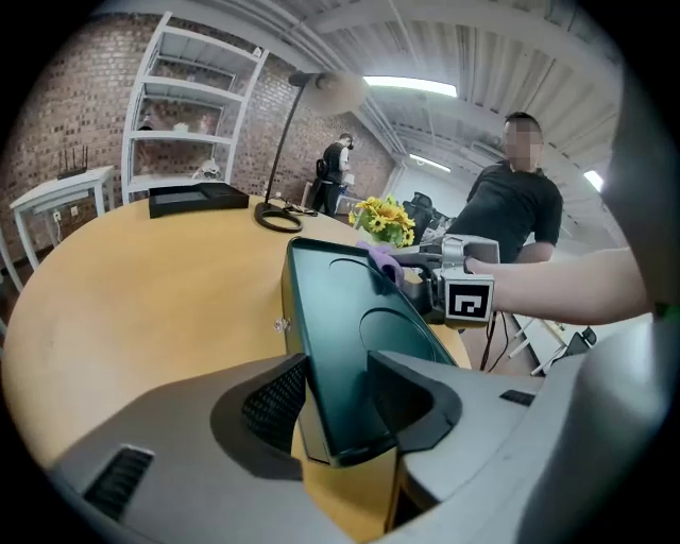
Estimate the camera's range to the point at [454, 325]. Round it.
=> 17 centimeters
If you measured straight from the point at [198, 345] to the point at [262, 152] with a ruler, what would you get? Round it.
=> 273 centimeters
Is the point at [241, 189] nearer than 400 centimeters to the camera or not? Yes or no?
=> yes
